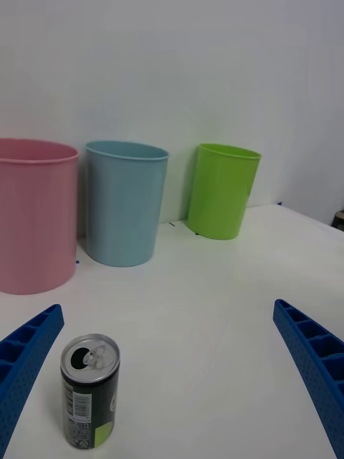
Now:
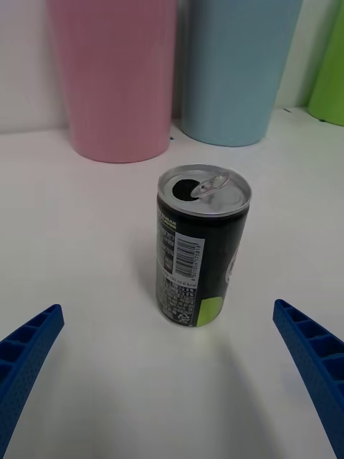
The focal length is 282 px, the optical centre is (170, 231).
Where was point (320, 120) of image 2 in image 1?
[195, 233]
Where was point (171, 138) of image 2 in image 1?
[77, 262]
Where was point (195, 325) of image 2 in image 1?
[93, 446]
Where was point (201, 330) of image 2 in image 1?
[98, 448]
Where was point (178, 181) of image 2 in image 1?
[74, 351]
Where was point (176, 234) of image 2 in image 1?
[73, 392]
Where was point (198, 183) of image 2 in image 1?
[88, 351]
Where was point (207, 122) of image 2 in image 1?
[106, 250]
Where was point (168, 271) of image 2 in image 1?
[70, 413]
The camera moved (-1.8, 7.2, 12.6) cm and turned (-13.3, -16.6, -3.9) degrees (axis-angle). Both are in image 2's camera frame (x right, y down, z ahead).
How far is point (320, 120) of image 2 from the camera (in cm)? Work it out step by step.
Same point in image 1: (195, 233)
Lens distortion: small
With the camera's turn undone = (195, 233) rotated by (13.3, 16.6, 3.9) degrees = (286, 169)
Disparity in y = 169 - 120 = 49 px
Pixels from centre = 169 - 231 = -62 px
Depth = (focal length * move down - pixels from centre * move ahead) / disparity = (282 * 7.2 - (-62) * 12.6) / 49 = (2030.4 - (-781.2)) / 49 = 2811.6 / 49 = 57.4 cm
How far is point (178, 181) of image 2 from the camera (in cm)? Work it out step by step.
Same point in image 1: (74, 351)
Lens distortion: small
With the camera's turn undone = (74, 351) rotated by (13.3, 16.6, 3.9) degrees = (158, 272)
Disparity in y = 272 - 181 = 91 px
Pixels from centre = 272 - 231 = 41 px
Depth = (focal length * move down - pixels from centre * move ahead) / disparity = (282 * 7.2 - 41 * 12.6) / 91 = (2030.4 - 516.6) / 91 = 1513.8 / 91 = 16.6 cm
